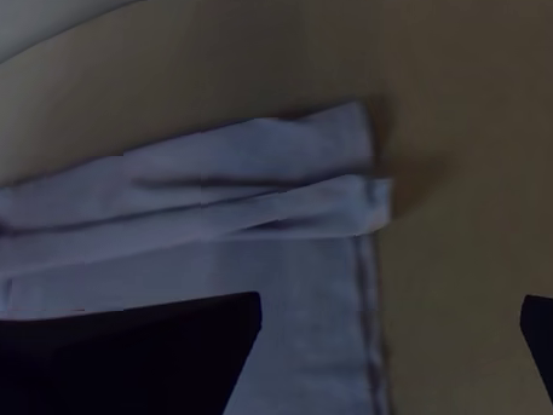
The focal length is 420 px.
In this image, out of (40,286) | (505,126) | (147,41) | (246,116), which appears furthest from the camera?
(147,41)

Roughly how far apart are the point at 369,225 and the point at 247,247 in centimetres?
9.6

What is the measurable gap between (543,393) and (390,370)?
4.61 inches

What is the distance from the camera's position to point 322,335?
0.291 metres

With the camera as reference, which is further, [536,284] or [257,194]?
[257,194]

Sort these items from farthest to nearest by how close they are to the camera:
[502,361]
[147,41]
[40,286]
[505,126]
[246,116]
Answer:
1. [147,41]
2. [40,286]
3. [246,116]
4. [505,126]
5. [502,361]

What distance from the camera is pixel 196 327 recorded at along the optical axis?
8.2 centimetres

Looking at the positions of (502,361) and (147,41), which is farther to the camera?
(147,41)

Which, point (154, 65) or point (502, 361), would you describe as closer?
point (502, 361)

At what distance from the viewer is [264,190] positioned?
1.051 ft

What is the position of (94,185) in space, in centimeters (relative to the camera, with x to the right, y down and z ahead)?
(-17.8, -1.9, 37.5)

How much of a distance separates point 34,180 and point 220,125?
0.773 ft

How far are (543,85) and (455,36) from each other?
3.55 inches

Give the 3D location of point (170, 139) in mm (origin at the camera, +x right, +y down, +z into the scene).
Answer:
(-96, -58, 358)

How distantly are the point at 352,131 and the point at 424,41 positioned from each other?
0.354ft

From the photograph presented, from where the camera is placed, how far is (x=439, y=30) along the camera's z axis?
32.7cm

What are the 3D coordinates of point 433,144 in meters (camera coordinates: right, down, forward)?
(0.120, -0.049, 0.303)

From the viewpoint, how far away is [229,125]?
345 mm

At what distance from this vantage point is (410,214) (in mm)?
295

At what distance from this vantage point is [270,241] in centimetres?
31.8

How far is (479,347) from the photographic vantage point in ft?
0.844

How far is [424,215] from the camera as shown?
29.2 cm

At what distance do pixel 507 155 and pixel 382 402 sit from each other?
0.211 meters
